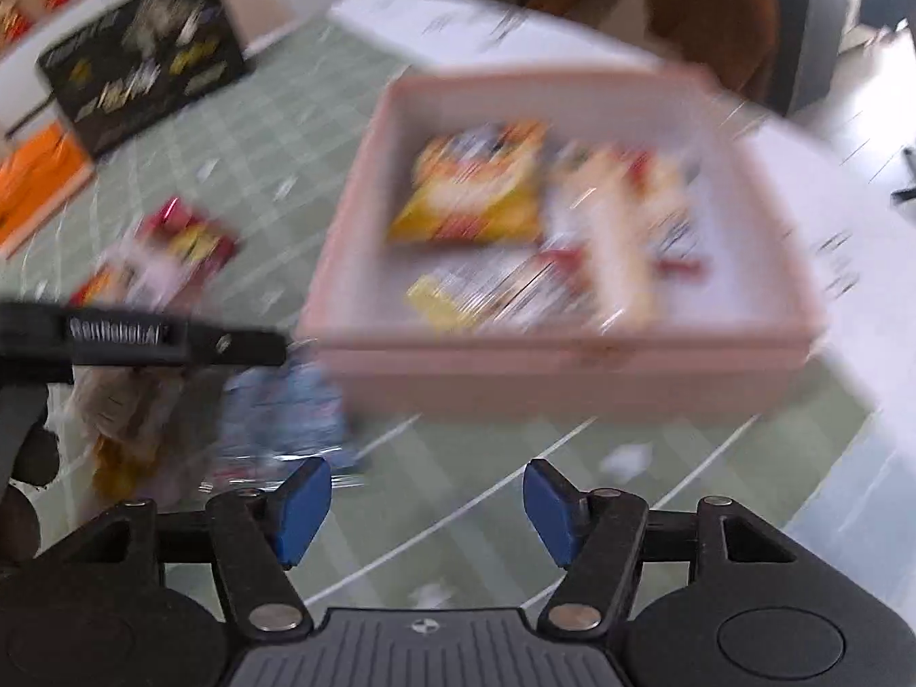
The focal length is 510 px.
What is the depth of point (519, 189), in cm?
26.7
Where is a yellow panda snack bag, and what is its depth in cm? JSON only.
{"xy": [477, 180], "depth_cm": 27.5}
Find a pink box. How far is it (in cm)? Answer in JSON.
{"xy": [729, 348], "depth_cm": 16.2}
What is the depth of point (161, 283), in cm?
29.1
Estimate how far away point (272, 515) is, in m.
0.091
